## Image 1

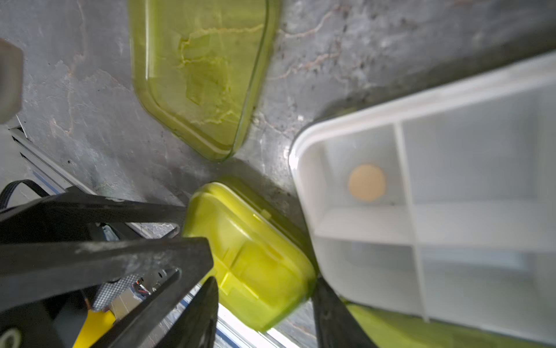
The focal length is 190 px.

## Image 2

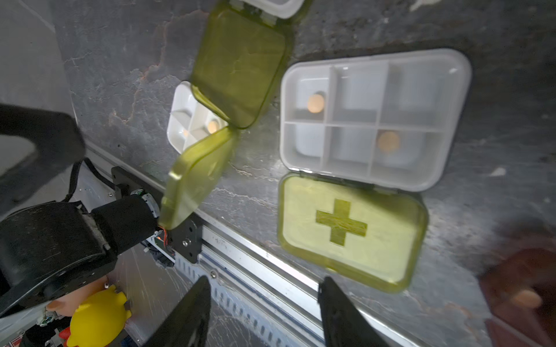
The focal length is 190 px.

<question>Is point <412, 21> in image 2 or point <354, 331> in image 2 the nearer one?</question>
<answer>Point <354, 331> in image 2.</answer>
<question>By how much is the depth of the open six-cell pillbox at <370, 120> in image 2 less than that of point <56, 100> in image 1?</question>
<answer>7.8 cm.</answer>
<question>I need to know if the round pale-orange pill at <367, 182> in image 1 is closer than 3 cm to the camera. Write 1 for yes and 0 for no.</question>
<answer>0</answer>
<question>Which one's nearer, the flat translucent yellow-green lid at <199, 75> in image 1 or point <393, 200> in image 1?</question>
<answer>Point <393, 200> in image 1.</answer>
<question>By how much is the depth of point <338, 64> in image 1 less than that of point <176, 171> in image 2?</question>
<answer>4.8 cm.</answer>
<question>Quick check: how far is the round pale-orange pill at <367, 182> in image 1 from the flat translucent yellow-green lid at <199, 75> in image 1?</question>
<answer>Roughly 8.7 cm.</answer>
